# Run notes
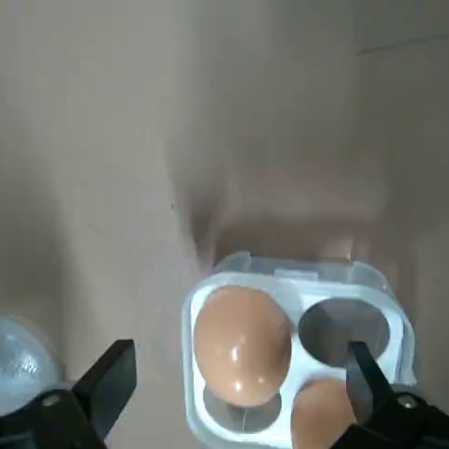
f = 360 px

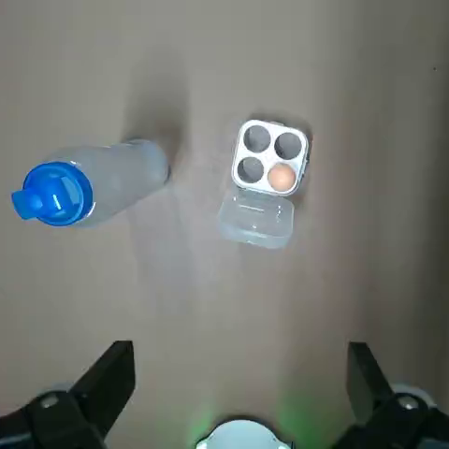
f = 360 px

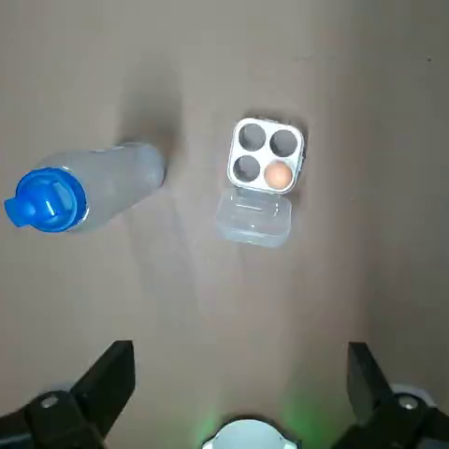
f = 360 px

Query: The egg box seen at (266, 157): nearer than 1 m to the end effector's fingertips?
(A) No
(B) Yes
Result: B
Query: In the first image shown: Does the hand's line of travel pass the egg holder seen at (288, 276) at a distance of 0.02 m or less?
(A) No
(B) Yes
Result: A
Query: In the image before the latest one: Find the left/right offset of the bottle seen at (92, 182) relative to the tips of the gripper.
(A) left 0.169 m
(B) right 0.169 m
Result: A
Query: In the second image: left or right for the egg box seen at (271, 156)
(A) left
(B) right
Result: B
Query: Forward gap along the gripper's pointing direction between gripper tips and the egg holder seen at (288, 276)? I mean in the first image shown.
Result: 0.012 m
